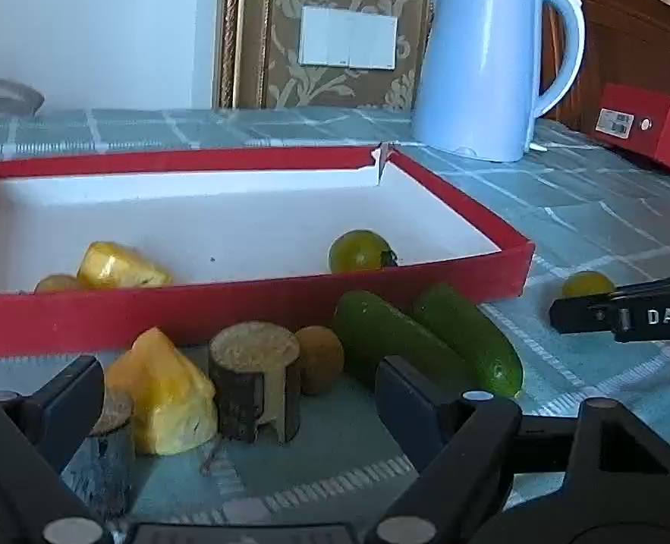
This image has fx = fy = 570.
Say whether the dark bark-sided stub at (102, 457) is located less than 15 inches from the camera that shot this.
Yes
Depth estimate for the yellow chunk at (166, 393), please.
7 inches
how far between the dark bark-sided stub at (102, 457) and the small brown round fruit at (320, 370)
4 inches
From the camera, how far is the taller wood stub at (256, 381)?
7 inches
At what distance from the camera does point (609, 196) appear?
23 inches
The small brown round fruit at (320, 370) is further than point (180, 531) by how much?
6 inches
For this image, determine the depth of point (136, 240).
13 inches
